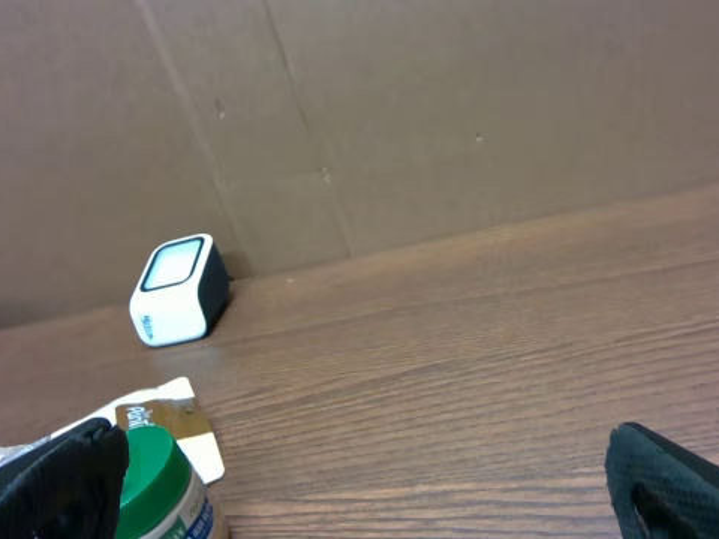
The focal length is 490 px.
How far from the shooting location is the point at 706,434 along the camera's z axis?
0.274 metres

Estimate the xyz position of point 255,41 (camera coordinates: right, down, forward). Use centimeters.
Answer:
(-11.9, -26.2, 55.7)

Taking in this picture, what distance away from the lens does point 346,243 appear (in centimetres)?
65.8

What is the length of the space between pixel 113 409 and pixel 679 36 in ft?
2.133

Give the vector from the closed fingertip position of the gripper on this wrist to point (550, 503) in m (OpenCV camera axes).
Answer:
(0.104, 0.097, 0.172)

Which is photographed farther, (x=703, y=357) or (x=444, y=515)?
(x=703, y=357)

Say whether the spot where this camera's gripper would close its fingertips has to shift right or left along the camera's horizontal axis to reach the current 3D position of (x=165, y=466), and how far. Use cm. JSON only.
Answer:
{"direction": "left", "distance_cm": 10.7}

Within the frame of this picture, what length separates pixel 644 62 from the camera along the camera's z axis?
0.497 m

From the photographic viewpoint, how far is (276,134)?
0.605 meters

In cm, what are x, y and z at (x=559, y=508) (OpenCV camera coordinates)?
(11.0, 13.2, 26.2)

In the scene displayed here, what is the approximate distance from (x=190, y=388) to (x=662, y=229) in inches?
19.72

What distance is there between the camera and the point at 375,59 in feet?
1.781

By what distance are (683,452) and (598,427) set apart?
258 millimetres

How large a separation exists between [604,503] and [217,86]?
22.41 inches

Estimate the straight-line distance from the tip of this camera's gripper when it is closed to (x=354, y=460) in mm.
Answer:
263

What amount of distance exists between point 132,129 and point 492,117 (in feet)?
1.494

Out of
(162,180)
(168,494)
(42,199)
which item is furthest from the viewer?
(42,199)

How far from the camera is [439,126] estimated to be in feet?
1.857

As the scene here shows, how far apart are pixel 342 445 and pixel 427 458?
67 mm

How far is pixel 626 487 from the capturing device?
8.6 cm

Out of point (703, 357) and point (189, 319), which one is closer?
point (703, 357)

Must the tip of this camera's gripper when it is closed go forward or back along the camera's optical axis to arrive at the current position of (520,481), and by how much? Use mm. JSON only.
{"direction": "forward", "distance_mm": 189}

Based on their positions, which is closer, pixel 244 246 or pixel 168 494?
pixel 168 494

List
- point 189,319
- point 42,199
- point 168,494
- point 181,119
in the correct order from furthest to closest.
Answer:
1. point 42,199
2. point 181,119
3. point 189,319
4. point 168,494

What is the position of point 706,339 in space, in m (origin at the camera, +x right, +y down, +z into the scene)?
(0.249, 0.050, 0.338)

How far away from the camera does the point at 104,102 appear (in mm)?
626

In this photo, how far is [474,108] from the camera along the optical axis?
1.803ft
